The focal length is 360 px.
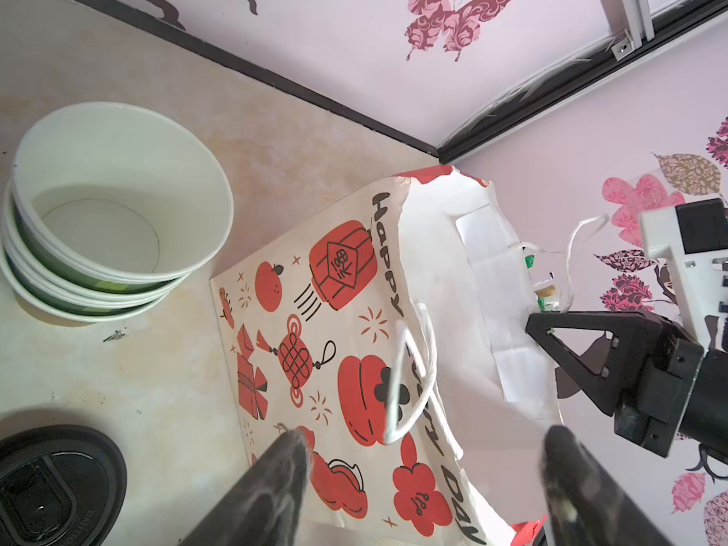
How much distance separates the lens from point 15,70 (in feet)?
1.060

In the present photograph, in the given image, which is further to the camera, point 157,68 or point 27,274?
point 157,68

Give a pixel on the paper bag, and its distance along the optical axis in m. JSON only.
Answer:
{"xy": [342, 351], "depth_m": 0.233}

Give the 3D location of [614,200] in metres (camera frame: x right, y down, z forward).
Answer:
(0.454, -0.122, 0.574)

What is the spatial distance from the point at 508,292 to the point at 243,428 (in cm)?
27.2

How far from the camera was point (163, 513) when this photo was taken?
1.055ft

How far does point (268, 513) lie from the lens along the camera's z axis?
0.267ft

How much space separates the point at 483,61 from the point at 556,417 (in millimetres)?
559

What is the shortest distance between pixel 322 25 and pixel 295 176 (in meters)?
0.198

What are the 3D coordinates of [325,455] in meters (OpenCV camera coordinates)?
(-0.024, 0.120, 0.271)

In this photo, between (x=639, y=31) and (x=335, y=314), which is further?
(x=639, y=31)

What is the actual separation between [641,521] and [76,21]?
0.500 meters

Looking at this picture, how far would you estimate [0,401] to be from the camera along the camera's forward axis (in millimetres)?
281

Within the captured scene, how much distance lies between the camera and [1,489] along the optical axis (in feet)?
0.831

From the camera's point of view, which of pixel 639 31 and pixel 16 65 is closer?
pixel 16 65

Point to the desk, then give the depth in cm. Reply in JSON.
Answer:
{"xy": [154, 385], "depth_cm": 33.6}

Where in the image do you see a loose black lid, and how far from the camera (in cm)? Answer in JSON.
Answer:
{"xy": [21, 500], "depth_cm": 25.7}

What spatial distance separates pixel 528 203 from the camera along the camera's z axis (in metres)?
0.692

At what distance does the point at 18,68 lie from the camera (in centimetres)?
32.4

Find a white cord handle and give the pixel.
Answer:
(432,367)

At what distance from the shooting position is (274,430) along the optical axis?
0.324 meters
